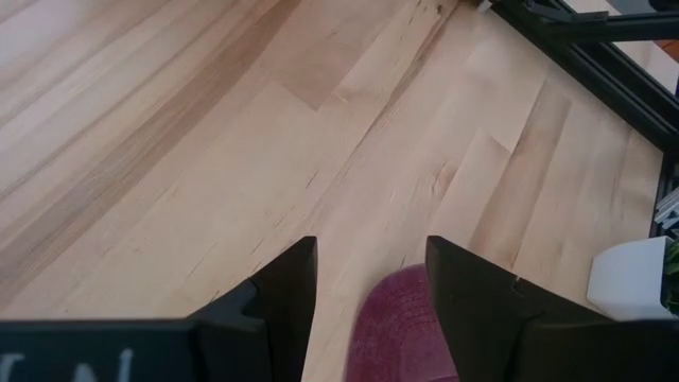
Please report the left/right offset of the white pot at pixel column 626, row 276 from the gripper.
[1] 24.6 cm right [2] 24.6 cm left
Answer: 1
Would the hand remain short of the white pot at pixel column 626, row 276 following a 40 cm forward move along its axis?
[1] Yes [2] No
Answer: 2
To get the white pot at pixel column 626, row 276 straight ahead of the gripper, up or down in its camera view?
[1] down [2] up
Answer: 1
